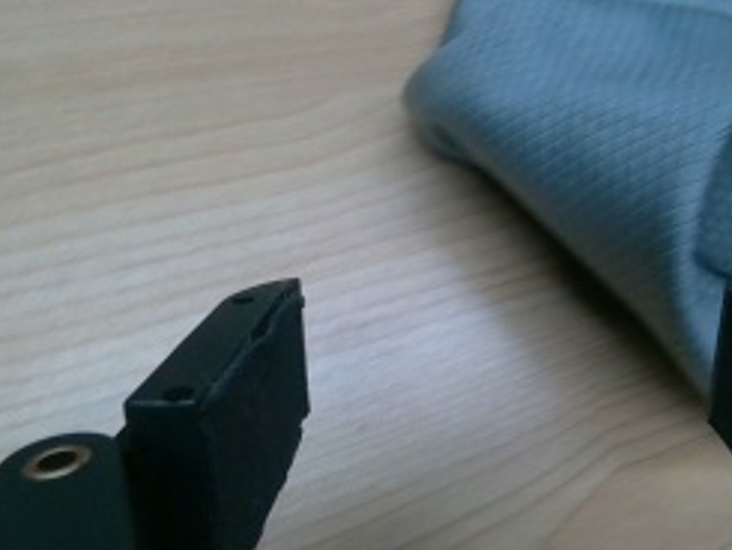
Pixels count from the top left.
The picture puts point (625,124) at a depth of 5 inches.
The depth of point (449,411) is 5 inches.
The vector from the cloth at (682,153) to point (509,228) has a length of 2 inches.
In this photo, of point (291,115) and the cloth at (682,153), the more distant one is point (291,115).
